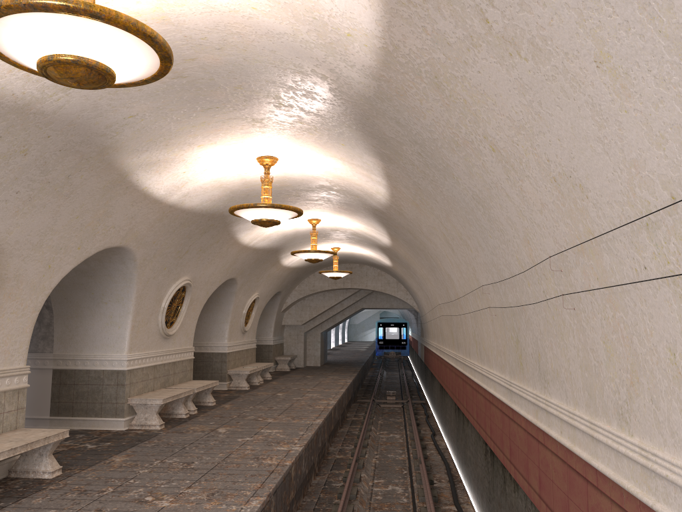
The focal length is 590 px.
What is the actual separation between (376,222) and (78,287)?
5.33 meters

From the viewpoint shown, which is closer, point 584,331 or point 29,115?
point 584,331

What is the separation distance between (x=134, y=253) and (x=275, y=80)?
4.75 meters

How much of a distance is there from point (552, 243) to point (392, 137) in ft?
7.60

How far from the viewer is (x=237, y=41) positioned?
4.66 meters

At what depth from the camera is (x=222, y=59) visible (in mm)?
5055

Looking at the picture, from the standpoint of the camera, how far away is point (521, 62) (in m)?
2.59

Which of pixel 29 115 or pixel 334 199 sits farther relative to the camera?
pixel 334 199

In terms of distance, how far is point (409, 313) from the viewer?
3445 cm

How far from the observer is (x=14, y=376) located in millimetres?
6926

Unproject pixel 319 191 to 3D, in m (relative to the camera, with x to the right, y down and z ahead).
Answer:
(-0.37, -1.09, 10.00)

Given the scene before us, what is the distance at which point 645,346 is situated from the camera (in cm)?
257

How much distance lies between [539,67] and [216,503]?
16.6 ft

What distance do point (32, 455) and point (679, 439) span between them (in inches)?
267

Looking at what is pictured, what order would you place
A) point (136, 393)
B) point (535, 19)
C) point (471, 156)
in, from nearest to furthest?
point (535, 19) → point (471, 156) → point (136, 393)

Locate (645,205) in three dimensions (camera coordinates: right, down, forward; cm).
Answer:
(115, -19, 223)

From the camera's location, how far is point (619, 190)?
2.38 metres

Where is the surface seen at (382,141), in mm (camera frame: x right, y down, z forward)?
(407, -1123, 5773)

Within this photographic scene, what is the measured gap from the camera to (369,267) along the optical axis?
22.2 meters

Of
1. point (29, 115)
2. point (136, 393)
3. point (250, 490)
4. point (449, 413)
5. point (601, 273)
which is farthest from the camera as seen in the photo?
point (449, 413)

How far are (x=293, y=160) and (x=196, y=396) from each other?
22.2 feet

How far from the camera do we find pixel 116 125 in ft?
19.8

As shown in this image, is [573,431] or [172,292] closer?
[573,431]
